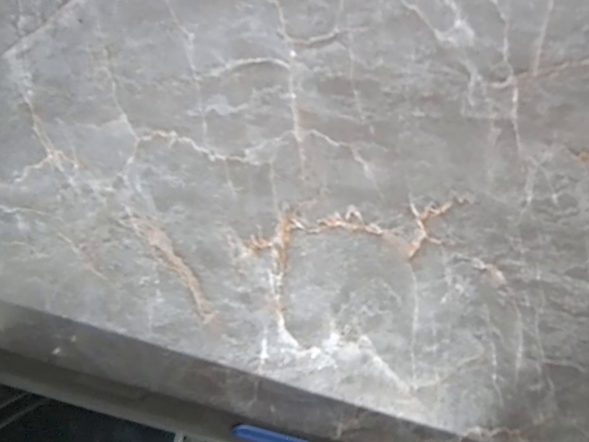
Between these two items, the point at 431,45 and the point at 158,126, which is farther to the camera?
the point at 158,126

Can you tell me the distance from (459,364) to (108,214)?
0.089m

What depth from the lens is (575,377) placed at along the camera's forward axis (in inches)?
3.31

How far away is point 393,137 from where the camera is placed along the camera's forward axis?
0.325ft

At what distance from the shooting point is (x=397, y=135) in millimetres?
99

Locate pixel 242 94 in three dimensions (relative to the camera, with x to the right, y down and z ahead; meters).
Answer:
(-0.009, -0.025, 0.116)

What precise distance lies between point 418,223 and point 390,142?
1.6cm

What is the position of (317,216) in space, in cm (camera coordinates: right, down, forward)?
(0.6, -0.1, 11.0)

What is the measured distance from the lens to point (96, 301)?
0.472ft

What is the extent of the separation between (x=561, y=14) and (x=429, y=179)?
1.48 inches

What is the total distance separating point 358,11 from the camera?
100mm

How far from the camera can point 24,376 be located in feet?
0.473

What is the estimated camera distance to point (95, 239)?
142 mm

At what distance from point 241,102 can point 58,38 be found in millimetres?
49

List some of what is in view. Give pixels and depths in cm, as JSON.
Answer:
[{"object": "grey phone case", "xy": [95, 383], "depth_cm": 14.2}]

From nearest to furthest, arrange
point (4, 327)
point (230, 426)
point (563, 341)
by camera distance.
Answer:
point (563, 341) < point (230, 426) < point (4, 327)

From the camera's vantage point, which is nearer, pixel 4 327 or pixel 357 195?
pixel 357 195

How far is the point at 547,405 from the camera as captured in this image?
8.7cm
